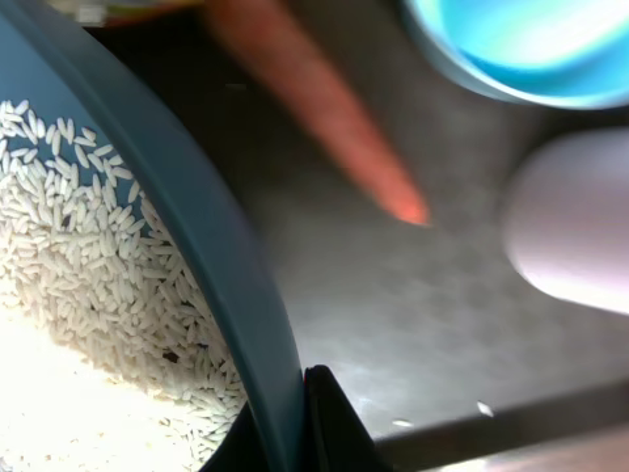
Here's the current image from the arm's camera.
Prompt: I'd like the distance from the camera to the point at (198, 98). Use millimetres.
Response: Roughly 192 millimetres from the viewpoint.

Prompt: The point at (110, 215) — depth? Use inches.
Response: The point at (110, 215) sits about 4.3 inches away.

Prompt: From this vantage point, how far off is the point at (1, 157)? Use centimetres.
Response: 11.1 centimetres or so.

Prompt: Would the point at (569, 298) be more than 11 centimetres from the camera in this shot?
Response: Yes

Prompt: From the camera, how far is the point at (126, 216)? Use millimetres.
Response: 108 millimetres or so.

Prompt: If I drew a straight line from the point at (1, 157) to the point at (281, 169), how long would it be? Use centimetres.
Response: Approximately 10.9 centimetres.

